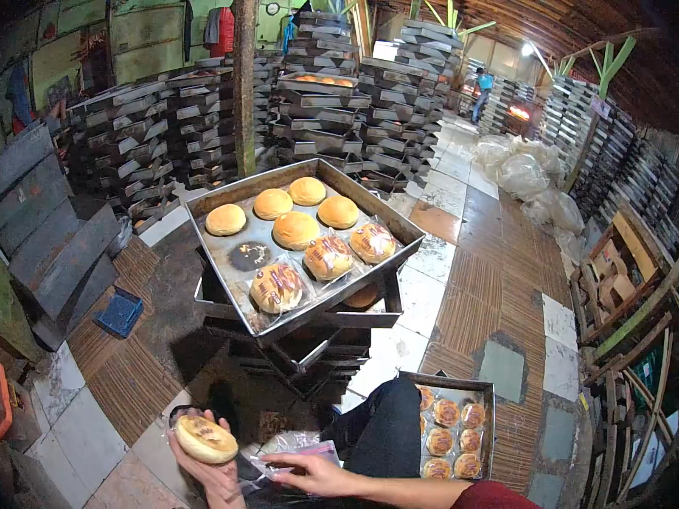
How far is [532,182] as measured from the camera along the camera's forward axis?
6.830 feet

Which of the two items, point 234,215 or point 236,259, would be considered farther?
point 234,215

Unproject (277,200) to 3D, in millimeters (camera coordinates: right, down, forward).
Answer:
(-148, -129, 603)

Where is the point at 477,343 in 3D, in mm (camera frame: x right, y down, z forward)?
(702, 448, 1128)

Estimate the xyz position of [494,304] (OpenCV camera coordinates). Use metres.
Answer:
(0.917, 0.292, 1.319)

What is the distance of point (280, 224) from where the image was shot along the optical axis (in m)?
0.556

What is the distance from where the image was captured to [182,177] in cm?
177.0

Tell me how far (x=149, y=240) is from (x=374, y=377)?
1.474 m

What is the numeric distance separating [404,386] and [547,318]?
1391 mm

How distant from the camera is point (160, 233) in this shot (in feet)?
4.443

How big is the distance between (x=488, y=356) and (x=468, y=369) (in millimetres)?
154

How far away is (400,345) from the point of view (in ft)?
3.595

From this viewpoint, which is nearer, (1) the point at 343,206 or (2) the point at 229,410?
(1) the point at 343,206

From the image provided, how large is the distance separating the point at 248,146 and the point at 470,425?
1.736 metres

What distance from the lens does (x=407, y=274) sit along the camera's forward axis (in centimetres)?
137.5

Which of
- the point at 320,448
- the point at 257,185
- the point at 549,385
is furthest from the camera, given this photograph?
the point at 549,385

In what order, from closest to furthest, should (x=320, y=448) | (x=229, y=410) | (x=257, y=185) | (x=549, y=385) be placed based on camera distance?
(x=320, y=448) → (x=257, y=185) → (x=229, y=410) → (x=549, y=385)

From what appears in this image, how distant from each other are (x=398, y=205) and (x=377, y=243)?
135.2 cm

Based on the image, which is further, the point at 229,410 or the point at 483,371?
the point at 483,371

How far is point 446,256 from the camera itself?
1.543 metres

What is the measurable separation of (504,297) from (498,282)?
4.66 inches

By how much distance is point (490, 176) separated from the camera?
8.219ft

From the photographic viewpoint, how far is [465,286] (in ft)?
4.508
